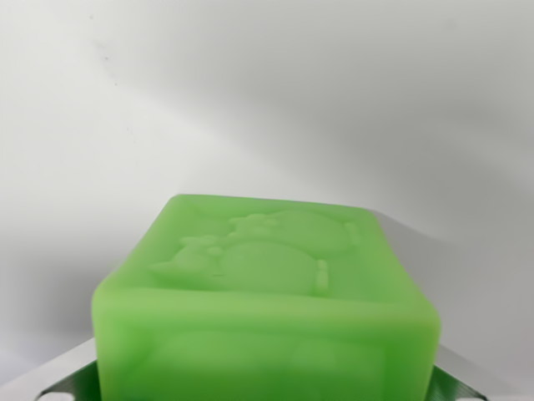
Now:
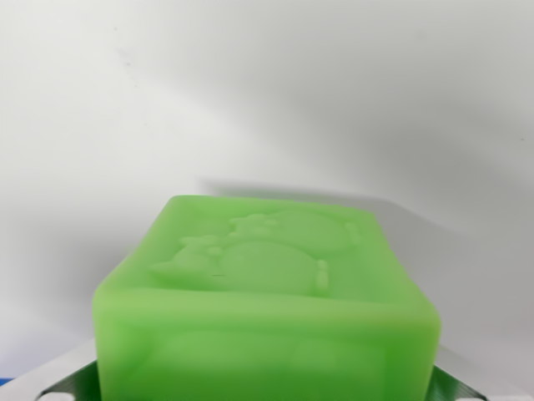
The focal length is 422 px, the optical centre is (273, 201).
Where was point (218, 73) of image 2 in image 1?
[212, 69]
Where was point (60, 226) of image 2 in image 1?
[30, 247]
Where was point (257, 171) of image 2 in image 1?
[258, 184]
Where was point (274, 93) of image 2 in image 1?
[278, 94]
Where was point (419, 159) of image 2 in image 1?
[446, 171]
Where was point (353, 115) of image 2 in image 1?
[370, 119]
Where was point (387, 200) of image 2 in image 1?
[409, 217]
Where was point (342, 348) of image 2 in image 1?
moved
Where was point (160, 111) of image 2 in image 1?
[145, 114]
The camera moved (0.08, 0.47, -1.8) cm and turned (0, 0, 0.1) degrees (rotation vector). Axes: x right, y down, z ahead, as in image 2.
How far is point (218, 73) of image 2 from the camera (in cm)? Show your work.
Match in image 1: (212, 69)
Lens distortion: small
With the camera's turn undone = (212, 69) rotated by (0, 0, -0.1) degrees = (212, 69)
Parallax in x = 212 - 218 = -6 px, too small to triangulate
Depth: about 12.1 cm
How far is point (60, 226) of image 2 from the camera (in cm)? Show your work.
Match in image 1: (30, 247)
Lens distortion: small
With the camera's turn undone = (30, 247) rotated by (0, 0, -0.1) degrees = (30, 247)
Parallax in x = 30 - 60 = -30 px
Pixels from centre = 30 - 273 = -243 px
Depth = (focal length * move right - pixels from centre * move ahead) / parallax = (422 * 0.08 - (-243) * (-1.8)) / (-30) = (33.76 - 437.4) / (-30) = -403.64 / (-30) = 13.5 cm
